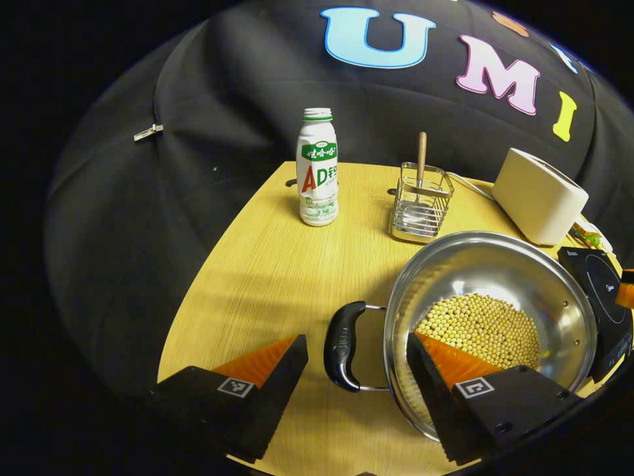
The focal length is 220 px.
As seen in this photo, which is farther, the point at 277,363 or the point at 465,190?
the point at 465,190

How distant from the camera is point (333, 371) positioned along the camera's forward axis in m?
0.103

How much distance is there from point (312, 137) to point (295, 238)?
0.161 meters

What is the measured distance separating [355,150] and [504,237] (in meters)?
0.540

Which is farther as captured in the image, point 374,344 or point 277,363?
point 374,344

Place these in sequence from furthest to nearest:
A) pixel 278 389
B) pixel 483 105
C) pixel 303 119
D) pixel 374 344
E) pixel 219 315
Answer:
1. pixel 483 105
2. pixel 303 119
3. pixel 219 315
4. pixel 374 344
5. pixel 278 389

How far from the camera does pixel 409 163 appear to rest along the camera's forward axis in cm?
31.3

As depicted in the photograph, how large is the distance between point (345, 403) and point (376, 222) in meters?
0.296

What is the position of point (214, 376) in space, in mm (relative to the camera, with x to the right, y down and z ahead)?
(-57, 75, 75)

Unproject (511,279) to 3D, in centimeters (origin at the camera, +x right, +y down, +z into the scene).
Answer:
(25.1, 6.4, 18.9)

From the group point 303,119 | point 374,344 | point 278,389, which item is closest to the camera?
point 278,389

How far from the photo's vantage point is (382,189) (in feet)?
1.428

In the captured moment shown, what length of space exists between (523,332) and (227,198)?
83.9 centimetres

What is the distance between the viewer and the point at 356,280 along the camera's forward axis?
24.9 cm

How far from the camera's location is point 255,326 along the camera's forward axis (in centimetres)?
20.2

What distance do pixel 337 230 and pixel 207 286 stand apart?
21.1 centimetres

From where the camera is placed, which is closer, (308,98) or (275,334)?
(275,334)

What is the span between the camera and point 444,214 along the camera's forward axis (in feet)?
0.846

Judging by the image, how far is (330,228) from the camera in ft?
1.085

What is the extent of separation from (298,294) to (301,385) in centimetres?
11.5

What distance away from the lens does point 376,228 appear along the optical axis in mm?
327

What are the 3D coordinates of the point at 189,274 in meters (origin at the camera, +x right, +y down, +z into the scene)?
(-0.442, 0.130, 0.624)

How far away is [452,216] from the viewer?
0.351 metres
